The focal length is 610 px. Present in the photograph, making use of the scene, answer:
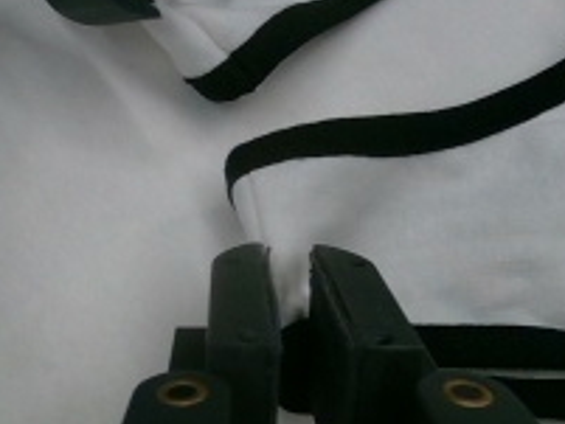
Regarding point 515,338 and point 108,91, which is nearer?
point 515,338

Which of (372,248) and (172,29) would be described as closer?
(372,248)

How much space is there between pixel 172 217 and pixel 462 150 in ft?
0.21

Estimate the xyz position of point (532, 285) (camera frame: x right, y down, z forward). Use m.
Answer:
(0.047, 0.014, 0.118)

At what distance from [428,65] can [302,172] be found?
0.174 feet

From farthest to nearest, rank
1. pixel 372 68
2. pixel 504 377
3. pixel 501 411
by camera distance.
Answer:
1. pixel 372 68
2. pixel 504 377
3. pixel 501 411

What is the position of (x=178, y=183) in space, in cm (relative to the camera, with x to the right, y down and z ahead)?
(-2.2, -0.6, 12.9)

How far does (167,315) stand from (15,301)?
0.101 ft

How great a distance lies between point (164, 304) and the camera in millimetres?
123

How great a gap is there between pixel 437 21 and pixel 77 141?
9.9 centimetres

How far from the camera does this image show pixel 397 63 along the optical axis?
15.7cm

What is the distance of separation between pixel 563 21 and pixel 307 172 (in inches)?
3.84

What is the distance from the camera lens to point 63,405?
0.356 ft

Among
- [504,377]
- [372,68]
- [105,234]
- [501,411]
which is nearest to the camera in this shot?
[501,411]

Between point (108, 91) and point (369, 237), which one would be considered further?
point (108, 91)

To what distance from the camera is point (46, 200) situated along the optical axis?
130 millimetres

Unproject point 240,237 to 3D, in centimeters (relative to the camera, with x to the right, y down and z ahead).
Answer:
(-0.8, 0.5, 11.9)

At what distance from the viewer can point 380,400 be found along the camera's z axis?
7.3cm

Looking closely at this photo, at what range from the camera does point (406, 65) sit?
15.7 centimetres

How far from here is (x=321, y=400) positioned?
8.5 cm

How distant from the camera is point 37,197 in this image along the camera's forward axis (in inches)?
5.10

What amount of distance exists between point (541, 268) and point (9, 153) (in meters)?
0.11

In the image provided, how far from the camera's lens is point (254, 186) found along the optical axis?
121 millimetres
